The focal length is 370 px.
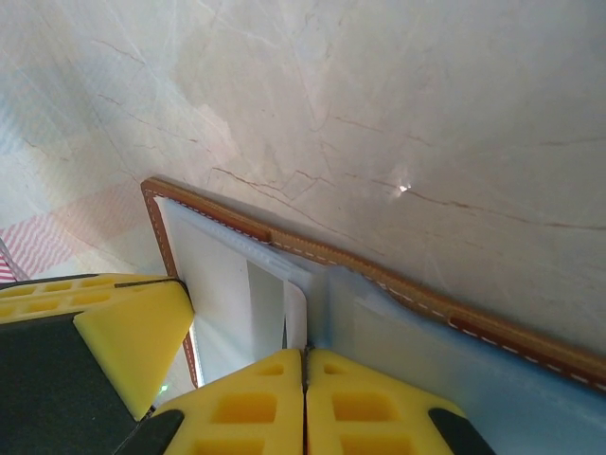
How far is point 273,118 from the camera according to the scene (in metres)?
0.075

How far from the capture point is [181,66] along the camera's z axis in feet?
0.281

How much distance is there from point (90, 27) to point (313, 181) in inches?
3.16

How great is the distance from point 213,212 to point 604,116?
0.085 metres

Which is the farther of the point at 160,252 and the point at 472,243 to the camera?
the point at 160,252

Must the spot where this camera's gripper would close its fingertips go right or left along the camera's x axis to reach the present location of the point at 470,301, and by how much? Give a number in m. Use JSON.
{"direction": "right", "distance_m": 0.029}

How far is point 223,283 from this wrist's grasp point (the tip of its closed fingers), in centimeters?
3.5

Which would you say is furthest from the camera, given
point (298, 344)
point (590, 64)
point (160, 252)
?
point (160, 252)

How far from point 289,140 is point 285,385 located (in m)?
0.048

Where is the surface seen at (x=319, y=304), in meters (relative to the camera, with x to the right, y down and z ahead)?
(0.005, 0.017, 0.084)

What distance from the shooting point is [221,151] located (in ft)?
0.298

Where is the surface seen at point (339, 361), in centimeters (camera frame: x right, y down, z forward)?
(0.9, 2.9, 8.1)

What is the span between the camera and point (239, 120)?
0.268ft

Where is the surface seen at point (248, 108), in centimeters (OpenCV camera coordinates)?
(-1.1, -2.5, 7.8)

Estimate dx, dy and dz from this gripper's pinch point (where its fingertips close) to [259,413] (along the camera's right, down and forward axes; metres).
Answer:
(-0.009, 0.000, -0.022)

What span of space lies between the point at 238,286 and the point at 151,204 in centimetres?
4.5

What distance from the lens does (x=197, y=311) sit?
134 mm

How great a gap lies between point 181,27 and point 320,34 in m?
0.037

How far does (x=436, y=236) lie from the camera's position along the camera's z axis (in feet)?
0.210

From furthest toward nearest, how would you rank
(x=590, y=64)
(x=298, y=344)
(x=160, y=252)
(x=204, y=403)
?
(x=160, y=252), (x=298, y=344), (x=204, y=403), (x=590, y=64)

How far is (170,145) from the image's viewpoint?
10.4 centimetres

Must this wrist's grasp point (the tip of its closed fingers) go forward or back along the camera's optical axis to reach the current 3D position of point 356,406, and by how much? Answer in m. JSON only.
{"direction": "back", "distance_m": 0.022}

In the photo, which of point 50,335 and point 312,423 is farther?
point 50,335

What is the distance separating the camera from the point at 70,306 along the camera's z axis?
0.350ft

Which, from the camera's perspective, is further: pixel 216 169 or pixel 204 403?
pixel 216 169

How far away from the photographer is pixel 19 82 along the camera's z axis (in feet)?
0.508
